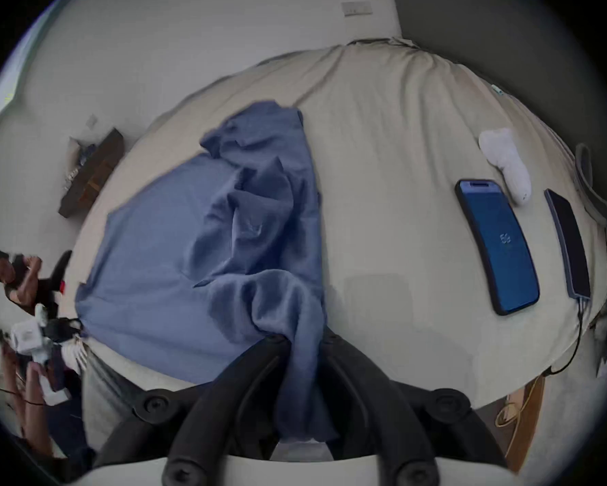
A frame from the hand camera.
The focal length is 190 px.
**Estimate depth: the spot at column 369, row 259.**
Approx. 17 centimetres

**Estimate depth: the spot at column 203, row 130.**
Approx. 44 centimetres

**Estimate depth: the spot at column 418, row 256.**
Approx. 15 centimetres

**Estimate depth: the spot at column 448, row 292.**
Approx. 13 centimetres

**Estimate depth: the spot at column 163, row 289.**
Approx. 19 centimetres

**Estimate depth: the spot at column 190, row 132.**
Approx. 47 centimetres

